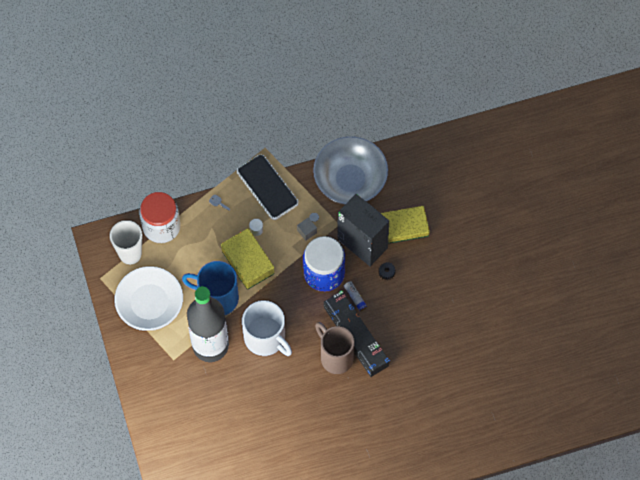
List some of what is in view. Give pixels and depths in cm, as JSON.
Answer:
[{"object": "cube", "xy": [307, 229], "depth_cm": 445.5}, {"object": "plate", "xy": [148, 298], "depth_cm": 442.7}]

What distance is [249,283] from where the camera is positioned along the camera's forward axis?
4409 millimetres

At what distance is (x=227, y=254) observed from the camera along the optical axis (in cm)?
442.6

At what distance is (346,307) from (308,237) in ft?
0.619

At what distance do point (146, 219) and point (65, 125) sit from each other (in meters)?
1.194

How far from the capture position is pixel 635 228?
4.485 m

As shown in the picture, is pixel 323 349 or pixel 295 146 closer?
pixel 323 349

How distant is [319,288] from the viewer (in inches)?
173.95

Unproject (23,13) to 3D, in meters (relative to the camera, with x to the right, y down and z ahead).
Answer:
(-0.793, -0.606, 5.642)

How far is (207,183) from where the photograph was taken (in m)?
5.451

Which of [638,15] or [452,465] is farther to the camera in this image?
[638,15]

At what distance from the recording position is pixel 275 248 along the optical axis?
447.2cm

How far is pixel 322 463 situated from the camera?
429.4 cm

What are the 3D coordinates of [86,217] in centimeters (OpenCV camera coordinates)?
(-59.9, -5.8, 541.7)

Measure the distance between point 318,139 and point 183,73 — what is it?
40.5 cm

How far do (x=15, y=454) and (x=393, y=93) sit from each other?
136.0cm

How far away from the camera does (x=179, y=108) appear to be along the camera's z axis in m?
5.533

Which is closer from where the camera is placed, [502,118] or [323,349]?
[323,349]
